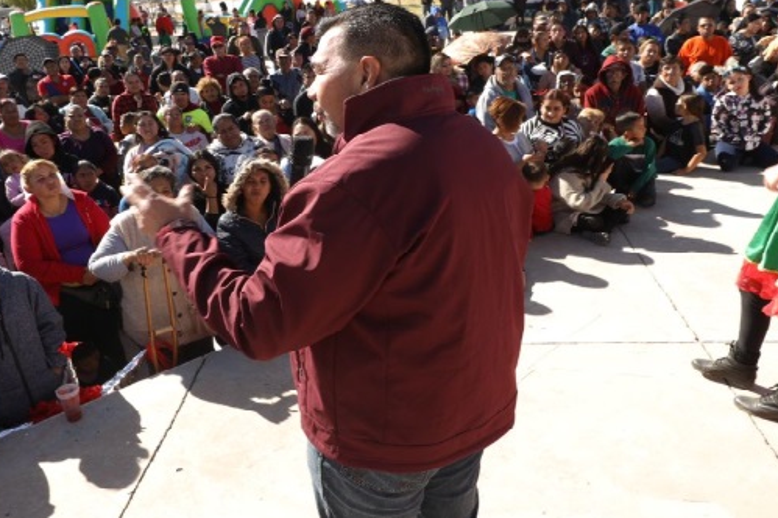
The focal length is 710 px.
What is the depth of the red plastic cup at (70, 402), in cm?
338.9
